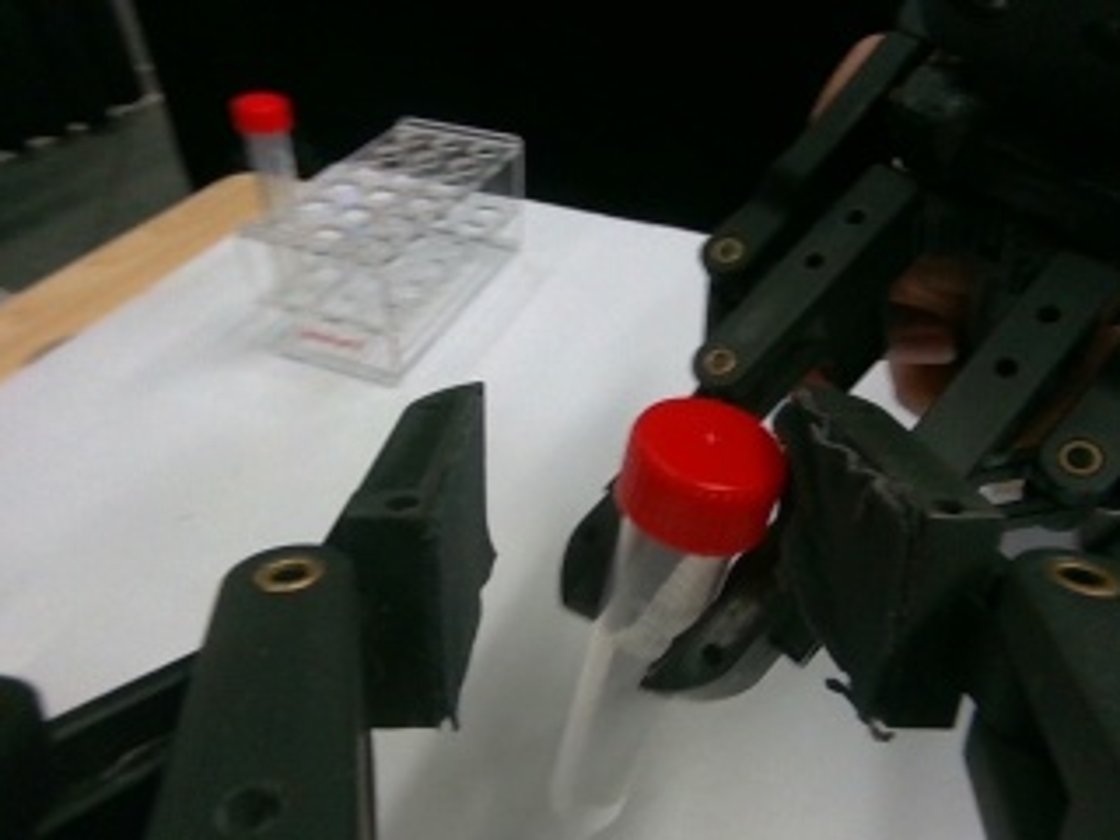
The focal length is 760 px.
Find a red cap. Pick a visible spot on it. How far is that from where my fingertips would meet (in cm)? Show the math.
Where the fingertips would meet: at (632, 472), depth: about 11.4 cm
Red cap: at (698, 484), depth: about 9.3 cm
Forward = object depth - fingertip depth = 9.3 - 11.4 = -2.1 cm
Right of the fingertips: about 0.6 cm
Down from the fingertips: about 0.0 cm
Distance = sqrt(forward^2 + right^2 + down^2) = sqrt((-2.1)^2 + 0.6^2 + 0.0^2) = 2.2 cm
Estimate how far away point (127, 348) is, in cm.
40.5
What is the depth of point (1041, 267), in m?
0.13
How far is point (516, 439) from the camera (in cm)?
35.8
